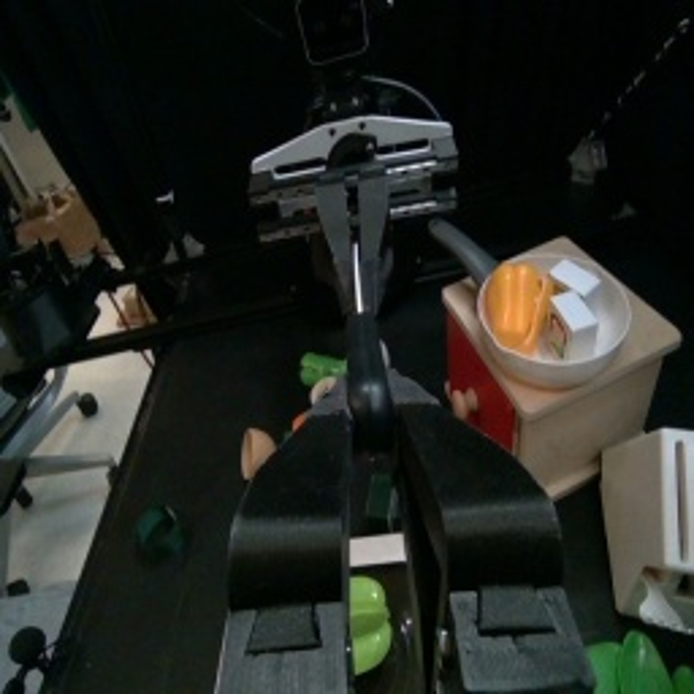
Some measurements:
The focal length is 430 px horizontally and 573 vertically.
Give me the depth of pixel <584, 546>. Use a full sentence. Pixel <584, 546> appears at a camera distance of 13.8 inches.
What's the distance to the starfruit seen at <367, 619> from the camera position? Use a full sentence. The starfruit seen at <367, 619> has a depth from the camera of 11.0 inches.
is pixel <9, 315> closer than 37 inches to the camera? yep
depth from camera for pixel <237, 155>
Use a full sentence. Pixel <237, 155> is at a depth of 26.1 inches.
